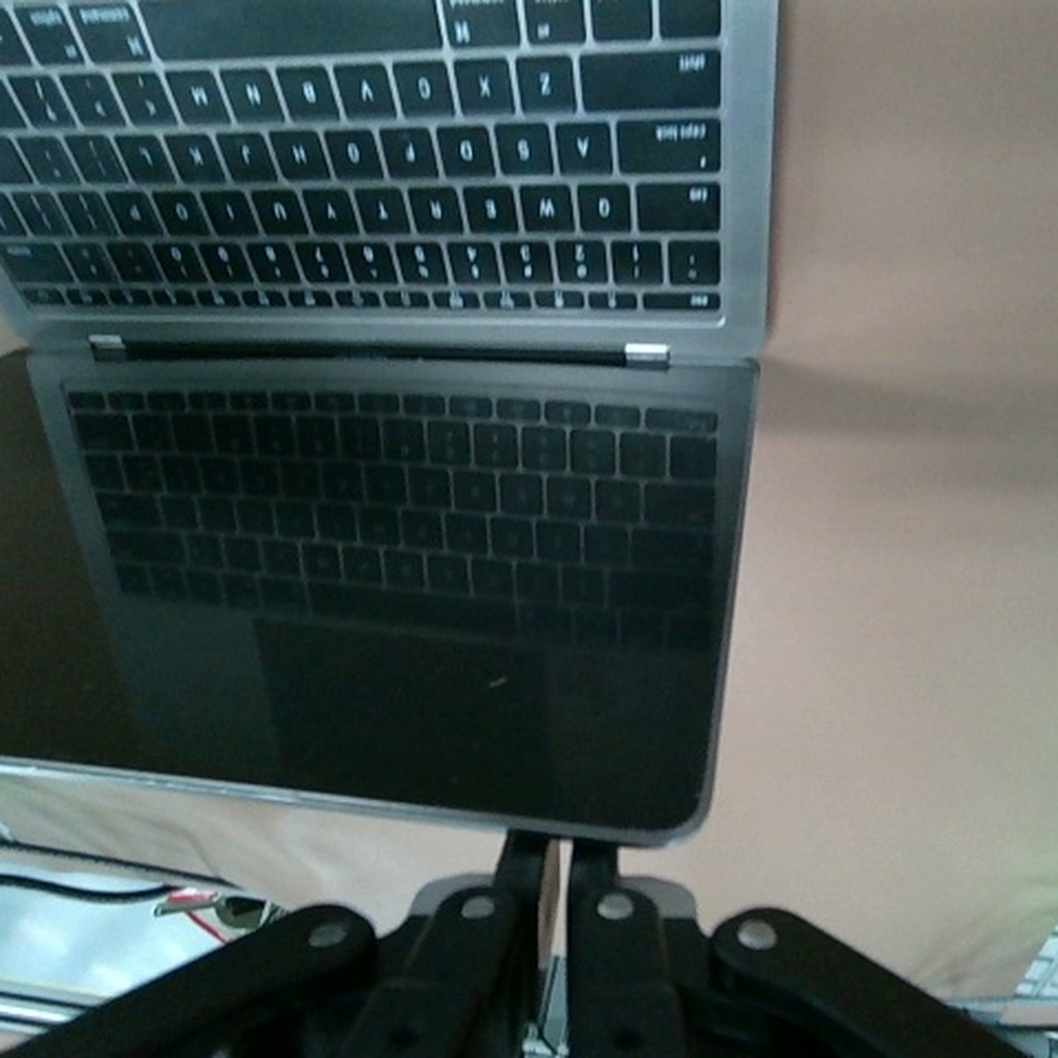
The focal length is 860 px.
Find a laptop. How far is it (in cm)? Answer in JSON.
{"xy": [384, 287], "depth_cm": 30.3}
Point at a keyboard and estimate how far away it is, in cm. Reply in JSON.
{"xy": [373, 155], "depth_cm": 27.1}
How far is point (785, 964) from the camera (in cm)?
10.3
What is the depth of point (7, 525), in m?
0.23
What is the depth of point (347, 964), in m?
0.10
